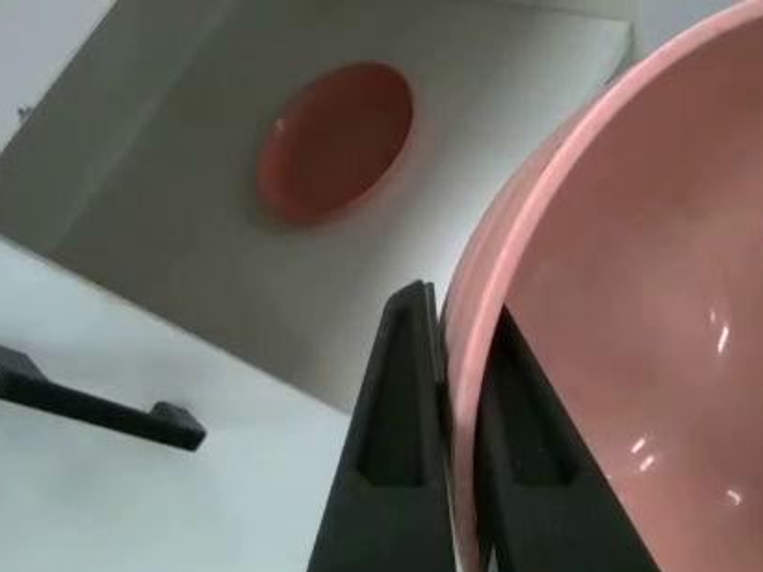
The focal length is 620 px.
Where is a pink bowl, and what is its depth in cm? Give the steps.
Position in the image: (336, 138)
Edges: (281, 216), (389, 68)
Apparent size = √((389 − 281)² + (216 − 68)²) = 183 px
Physical size ≈ 17.5 cm
Distance = focal length × physical size ÷ apparent size = 620 × 17.5 ÷ 183 = 59.3 cm
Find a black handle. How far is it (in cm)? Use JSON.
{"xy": [6, 377], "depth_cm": 21.4}
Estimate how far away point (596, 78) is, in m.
0.50
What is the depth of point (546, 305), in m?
0.16
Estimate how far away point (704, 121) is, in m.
0.14
